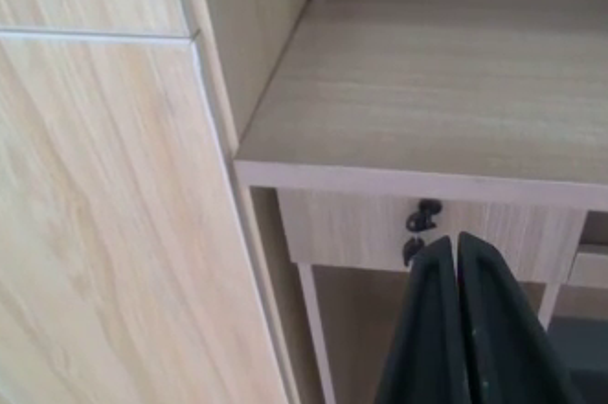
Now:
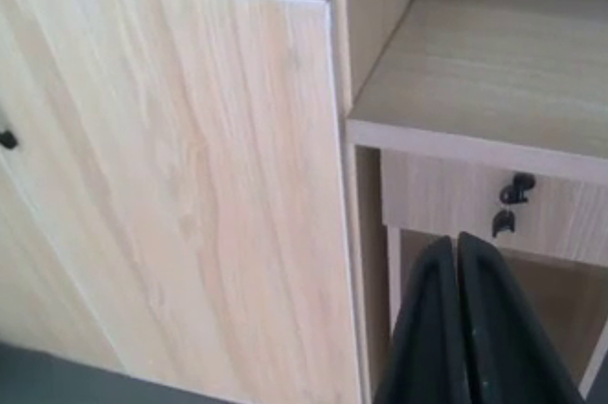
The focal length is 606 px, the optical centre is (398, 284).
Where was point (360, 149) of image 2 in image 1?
[255, 190]
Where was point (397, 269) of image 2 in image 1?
[315, 304]
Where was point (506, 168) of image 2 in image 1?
[409, 195]
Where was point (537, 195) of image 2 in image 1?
[445, 220]
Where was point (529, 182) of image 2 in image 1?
[436, 207]
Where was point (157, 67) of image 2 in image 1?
[14, 123]
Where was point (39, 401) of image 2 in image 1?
out of view
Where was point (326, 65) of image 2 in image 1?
[202, 107]
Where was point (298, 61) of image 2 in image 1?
[171, 105]
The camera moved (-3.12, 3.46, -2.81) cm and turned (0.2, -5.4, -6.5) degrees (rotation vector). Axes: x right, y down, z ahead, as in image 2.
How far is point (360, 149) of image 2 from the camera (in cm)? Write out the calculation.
Match in image 1: (255, 190)
Lens distortion: small
Without the rotation = (255, 190) rotated by (-0.2, 5.4, 6.5) degrees = (325, 182)
Parallax in x = 325 - 360 = -35 px
Pixels from centre = 325 - 398 = -73 px
Depth = (focal length * move right - pixels from centre * move ahead) / parallax = (606 * (-3.12) - (-73) * (-2.81)) / (-35) = (-1890.72 - 205.13) / (-35) = -2095.85 / (-35) = 59.9 cm
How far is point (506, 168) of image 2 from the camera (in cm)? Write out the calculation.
Match in image 1: (409, 195)
Lens distortion: small
Without the rotation = (409, 195) rotated by (-0.2, 5.4, 6.5) degrees = (476, 202)
Parallax in y = 202 - 168 = 34 px
Pixels from centre = 202 - 284 = -82 px
Depth = (focal length * move down - pixels from centre * move ahead) / parallax = (606 * 3.46 - (-82) * (-2.81)) / 34 = (2096.76 - 230.42) / 34 = 1866.34 / 34 = 54.9 cm
